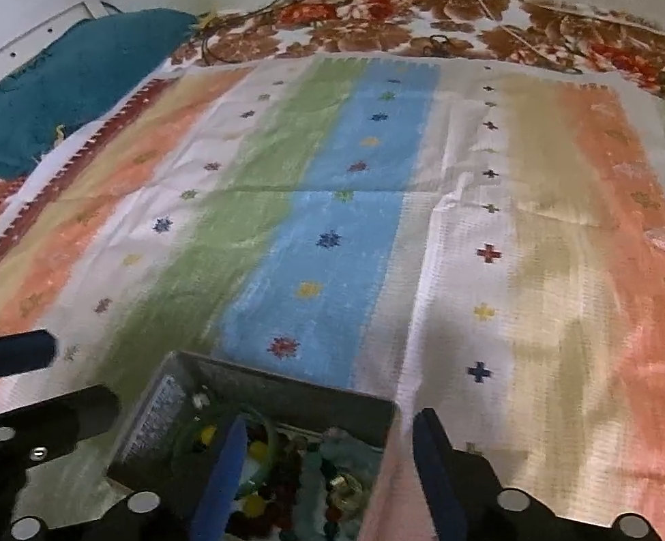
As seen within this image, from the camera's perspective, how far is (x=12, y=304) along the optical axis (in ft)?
1.25

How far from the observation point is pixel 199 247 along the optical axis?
39.2cm

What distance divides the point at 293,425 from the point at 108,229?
333 mm

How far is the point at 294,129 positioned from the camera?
0.52 meters

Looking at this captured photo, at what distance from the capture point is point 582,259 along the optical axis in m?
0.31

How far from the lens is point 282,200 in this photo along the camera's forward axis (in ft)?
1.39

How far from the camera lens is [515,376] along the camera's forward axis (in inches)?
9.95

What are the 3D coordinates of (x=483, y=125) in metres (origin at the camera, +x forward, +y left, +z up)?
(0.475, -0.184, 0.184)

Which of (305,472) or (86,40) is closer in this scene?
(305,472)

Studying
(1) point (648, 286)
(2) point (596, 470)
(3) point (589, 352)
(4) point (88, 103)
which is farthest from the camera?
(4) point (88, 103)

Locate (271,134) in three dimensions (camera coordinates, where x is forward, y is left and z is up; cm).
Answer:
(52.1, 7.8, 17.7)

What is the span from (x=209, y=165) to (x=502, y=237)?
0.35 m

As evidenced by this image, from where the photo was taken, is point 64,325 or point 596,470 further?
point 64,325

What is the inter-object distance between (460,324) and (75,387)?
30.8 cm

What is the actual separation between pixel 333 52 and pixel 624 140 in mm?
520

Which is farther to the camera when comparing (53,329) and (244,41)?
(244,41)

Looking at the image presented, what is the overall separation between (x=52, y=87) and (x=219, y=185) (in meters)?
0.55

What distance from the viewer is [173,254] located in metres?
0.39

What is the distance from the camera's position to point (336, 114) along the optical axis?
1.750 ft

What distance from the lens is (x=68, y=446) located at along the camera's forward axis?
0.345ft

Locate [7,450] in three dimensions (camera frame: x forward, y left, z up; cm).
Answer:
(8.3, 9.1, -4.7)

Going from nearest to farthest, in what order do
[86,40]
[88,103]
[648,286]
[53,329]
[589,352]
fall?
[589,352] < [648,286] < [53,329] < [88,103] < [86,40]

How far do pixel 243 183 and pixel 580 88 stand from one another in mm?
545
